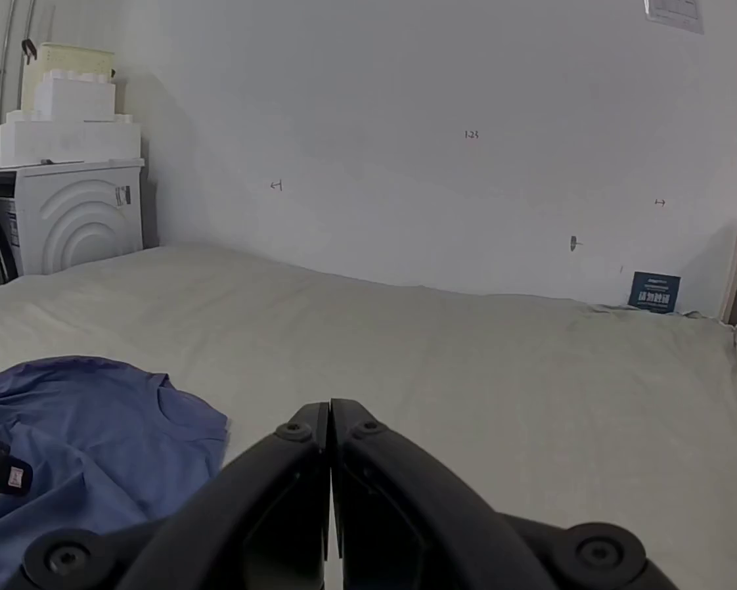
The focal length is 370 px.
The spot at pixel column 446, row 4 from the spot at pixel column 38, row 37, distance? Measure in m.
2.050 m
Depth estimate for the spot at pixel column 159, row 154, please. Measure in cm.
135.9 cm
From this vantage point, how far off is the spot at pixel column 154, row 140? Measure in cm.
135.0 cm
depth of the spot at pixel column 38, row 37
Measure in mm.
1087 mm
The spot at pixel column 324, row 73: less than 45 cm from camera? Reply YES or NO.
NO
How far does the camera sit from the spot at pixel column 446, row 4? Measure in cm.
87.5 cm
